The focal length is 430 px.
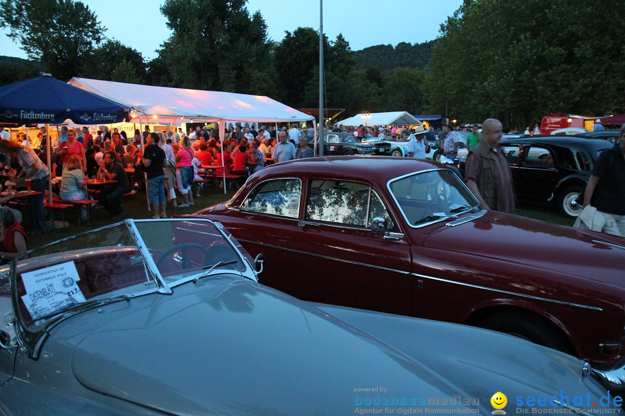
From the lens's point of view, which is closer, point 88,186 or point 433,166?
point 433,166

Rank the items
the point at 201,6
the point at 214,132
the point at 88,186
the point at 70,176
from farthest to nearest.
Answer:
the point at 201,6 → the point at 214,132 → the point at 88,186 → the point at 70,176

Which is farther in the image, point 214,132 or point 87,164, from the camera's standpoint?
point 214,132

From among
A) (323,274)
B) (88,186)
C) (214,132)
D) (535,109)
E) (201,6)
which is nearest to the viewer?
(323,274)

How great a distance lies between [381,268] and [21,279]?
103 inches

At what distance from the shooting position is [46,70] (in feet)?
138

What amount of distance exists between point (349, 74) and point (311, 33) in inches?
396

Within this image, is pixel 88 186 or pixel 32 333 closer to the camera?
pixel 32 333

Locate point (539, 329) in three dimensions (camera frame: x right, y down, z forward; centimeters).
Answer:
(163, 87, 308)

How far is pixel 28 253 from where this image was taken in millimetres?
2738

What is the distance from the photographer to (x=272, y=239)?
445 cm

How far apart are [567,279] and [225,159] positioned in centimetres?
1230

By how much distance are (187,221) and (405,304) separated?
1.94 metres

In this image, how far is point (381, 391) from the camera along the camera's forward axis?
1.73 metres

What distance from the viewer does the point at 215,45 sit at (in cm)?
3959

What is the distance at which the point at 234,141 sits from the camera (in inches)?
650

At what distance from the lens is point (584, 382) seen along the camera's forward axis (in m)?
2.26

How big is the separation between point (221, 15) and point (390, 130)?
77.1 feet

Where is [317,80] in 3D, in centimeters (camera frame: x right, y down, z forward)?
(74, -1719, 5744)

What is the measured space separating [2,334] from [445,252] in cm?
298

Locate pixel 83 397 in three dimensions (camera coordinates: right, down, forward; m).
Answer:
(-0.99, 0.82, 1.84)

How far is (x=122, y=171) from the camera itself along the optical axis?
33.5 feet

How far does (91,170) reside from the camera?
1227 cm
